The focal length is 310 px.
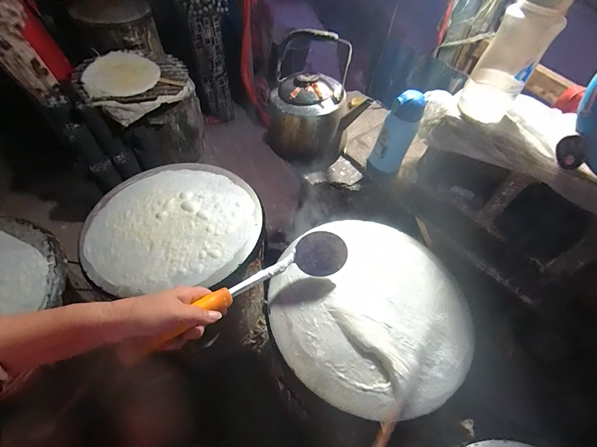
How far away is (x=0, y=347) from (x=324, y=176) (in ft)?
2.18

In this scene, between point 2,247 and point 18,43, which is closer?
point 2,247

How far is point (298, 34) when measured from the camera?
0.71 meters

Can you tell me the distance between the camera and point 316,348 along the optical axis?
0.51 metres

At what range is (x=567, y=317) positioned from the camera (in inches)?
23.70

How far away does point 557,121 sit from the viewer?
1.939 feet

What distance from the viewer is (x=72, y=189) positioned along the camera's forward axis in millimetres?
1774

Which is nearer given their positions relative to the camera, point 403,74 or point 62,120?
point 403,74

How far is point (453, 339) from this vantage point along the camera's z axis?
21.53 inches

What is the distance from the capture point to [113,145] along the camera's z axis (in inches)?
60.75

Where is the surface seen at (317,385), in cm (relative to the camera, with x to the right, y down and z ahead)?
(3.0, 25.3, 48.4)

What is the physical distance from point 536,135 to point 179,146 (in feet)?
5.27

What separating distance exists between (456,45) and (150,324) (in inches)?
40.39

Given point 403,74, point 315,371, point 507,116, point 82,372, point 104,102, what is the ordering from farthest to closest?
point 104,102
point 403,74
point 82,372
point 507,116
point 315,371

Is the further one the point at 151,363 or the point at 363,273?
the point at 151,363

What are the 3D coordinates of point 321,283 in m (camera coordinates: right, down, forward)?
(0.043, 0.111, 0.575)

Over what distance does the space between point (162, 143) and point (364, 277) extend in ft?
4.79

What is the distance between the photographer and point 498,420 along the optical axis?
65.6cm

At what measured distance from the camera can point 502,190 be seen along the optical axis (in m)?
0.62

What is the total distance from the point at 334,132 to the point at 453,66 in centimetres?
46.7

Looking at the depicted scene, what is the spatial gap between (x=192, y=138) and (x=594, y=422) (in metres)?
1.83

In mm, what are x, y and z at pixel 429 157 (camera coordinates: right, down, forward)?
(295, -149, 698)

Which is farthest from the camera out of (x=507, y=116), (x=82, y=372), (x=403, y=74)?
(x=403, y=74)
